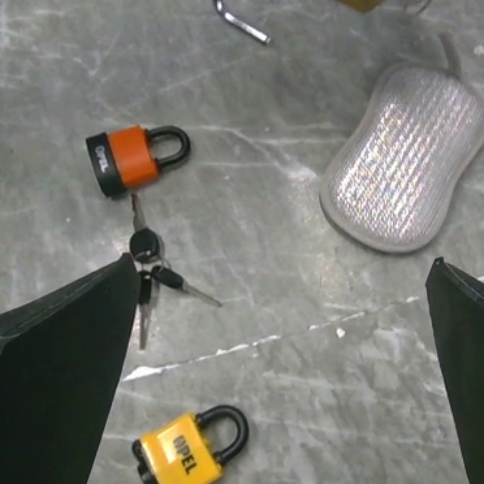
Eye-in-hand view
**Depth of the key near <165, 276> from the viewer? Roughly is fine. Write numbers in words.**
Thirty-six centimetres

**What's the actual width across the yellow padlock near <177, 462>? Roughly is fine. Write numbers in words.**
Four centimetres

**Can u tell how long the yellow padlock near <177, 462> is
Roughly is fine. Write numbers in words.**
Seven centimetres

**If I'm looking through this camera, how far away is the yellow padlock near <177, 462>? Roughly is fine. Write numbers in words.**
Thirty-one centimetres

**Can you estimate how far the yellow padlock near <177, 462> is from the key near <165, 276>? Roughly is fine. Write numbers in words.**
Twelve centimetres

